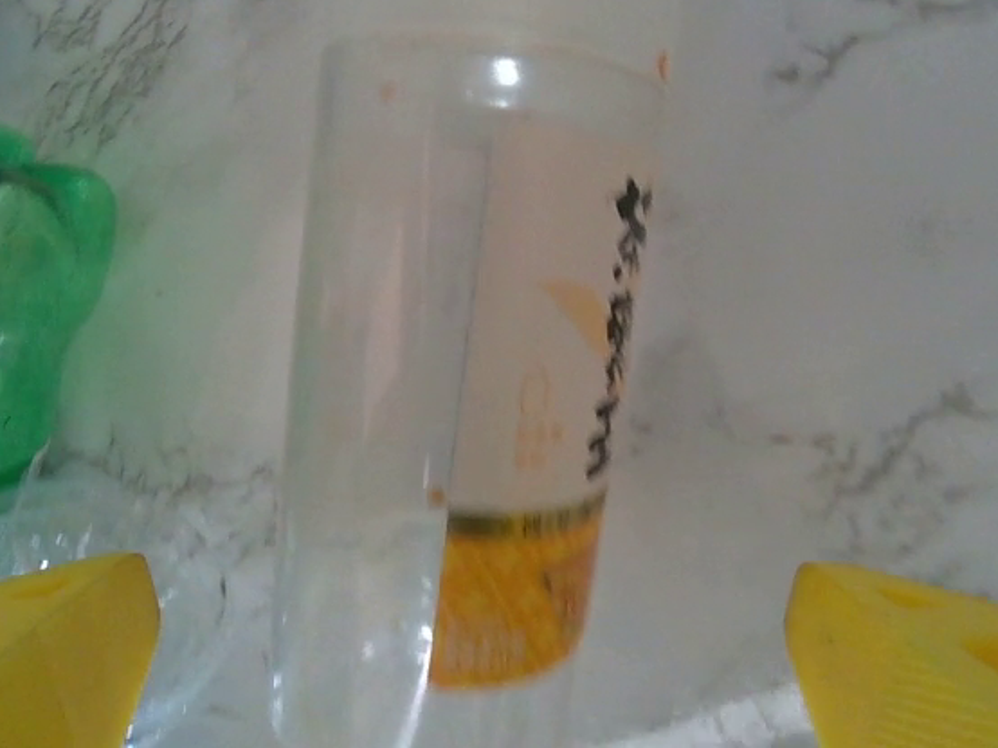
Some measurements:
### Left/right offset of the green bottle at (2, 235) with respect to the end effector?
0.10 m left.

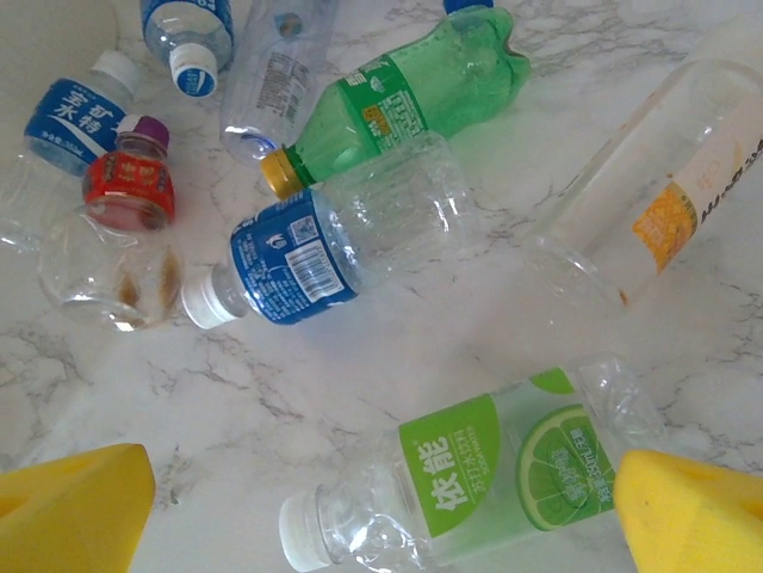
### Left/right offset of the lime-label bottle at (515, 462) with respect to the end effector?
0.05 m right.

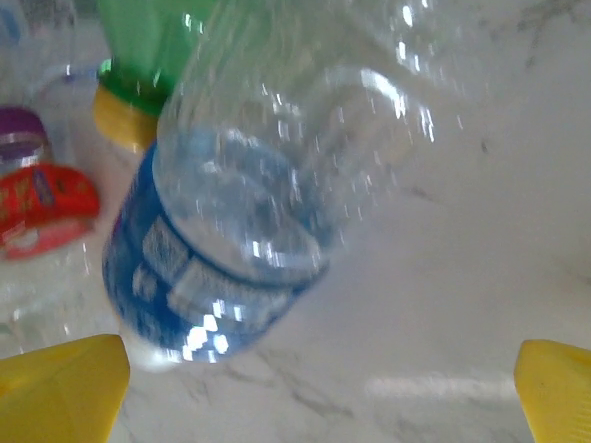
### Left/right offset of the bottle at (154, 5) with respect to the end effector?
0.04 m left.

